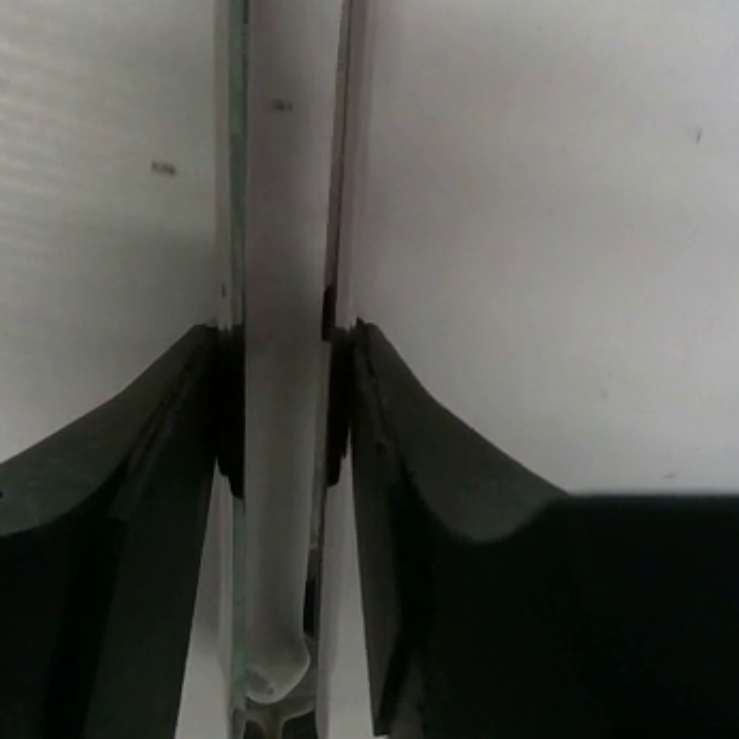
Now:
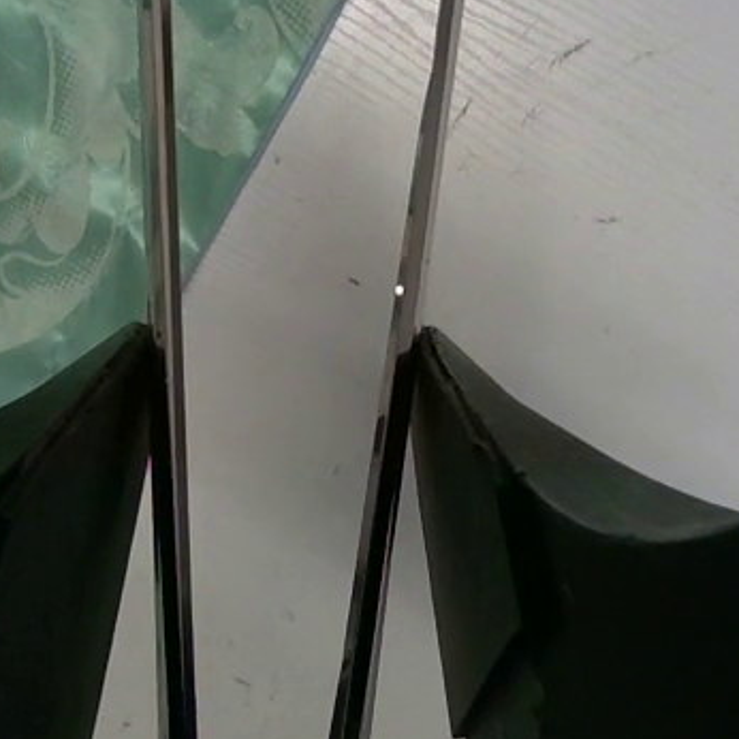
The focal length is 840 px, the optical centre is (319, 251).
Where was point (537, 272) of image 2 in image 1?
[544, 50]
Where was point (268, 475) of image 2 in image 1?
hidden
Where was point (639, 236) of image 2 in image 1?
out of view
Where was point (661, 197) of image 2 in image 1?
out of view
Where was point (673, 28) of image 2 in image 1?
out of view
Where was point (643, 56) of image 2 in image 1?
out of view
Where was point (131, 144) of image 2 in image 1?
out of view
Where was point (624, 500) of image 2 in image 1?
on the gripper
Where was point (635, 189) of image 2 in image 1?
out of view
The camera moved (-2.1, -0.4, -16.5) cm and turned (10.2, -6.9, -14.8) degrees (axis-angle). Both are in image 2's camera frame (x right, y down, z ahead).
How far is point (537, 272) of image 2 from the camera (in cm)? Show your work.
In image 1: (544, 50)
Lens distortion: small
With the camera's turn undone = (544, 50) rotated by (-10.2, 6.9, 14.8) degrees = (676, 275)
Shift in x = 676 - 537 = 139 px
Pixels from centre = 676 - 319 = 357 px
Depth = (focal length × move right - pixels from centre × move ahead) / shift = (840 × (-2.1) - 357 × (-16.5)) / 139 = (-1764 - (-5890.5)) / 139 = 4126.5 / 139 = 29.7 cm
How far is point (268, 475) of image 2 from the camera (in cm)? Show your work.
In image 1: hidden, so can't triangulate
Depth ≈ 32.2 cm
